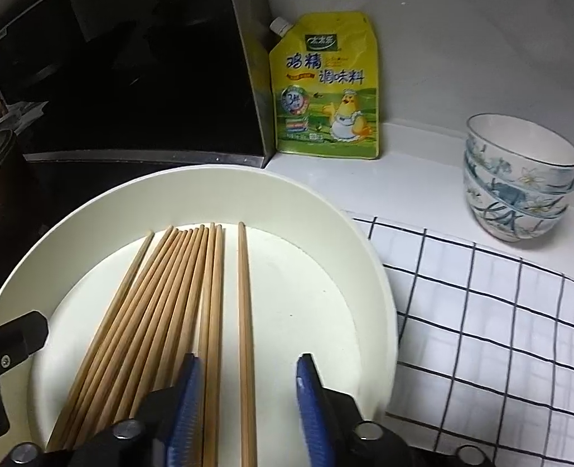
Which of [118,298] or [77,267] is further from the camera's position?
[77,267]

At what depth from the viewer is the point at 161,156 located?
461 mm

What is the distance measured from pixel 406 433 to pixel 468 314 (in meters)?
0.108

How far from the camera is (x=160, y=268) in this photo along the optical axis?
27.1 centimetres

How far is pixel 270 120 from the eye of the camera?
1.324 feet

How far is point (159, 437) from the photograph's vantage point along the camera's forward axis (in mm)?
67

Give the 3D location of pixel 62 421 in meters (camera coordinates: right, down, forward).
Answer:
(-0.156, 0.127, 0.174)

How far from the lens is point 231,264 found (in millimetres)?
273

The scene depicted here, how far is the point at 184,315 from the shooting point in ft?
0.780

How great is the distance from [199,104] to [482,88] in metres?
0.327

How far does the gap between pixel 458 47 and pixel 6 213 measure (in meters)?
0.481

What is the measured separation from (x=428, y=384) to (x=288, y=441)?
108 millimetres

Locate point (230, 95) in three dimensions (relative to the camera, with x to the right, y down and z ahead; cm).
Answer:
(-5.9, -15.6, 36.2)

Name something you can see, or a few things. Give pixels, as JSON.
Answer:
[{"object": "black glass hood panel", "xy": [133, 72]}]

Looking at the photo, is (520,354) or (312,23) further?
(312,23)

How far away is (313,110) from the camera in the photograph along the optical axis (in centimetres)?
38.8

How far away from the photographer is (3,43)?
0.382 m

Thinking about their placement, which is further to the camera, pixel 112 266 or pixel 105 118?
pixel 105 118
